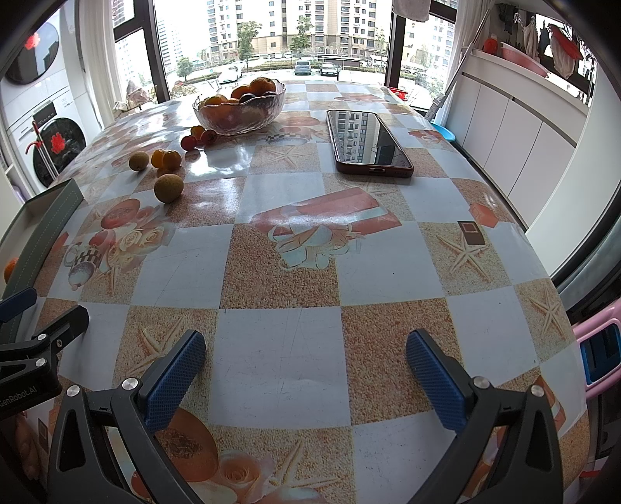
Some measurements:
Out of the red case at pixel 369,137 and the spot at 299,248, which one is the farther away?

red case at pixel 369,137

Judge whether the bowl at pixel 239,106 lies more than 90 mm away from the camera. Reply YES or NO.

YES

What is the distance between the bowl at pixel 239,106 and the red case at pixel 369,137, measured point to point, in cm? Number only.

14.2

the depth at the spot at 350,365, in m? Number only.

0.102

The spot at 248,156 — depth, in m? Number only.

0.211

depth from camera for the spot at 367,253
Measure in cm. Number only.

13.9

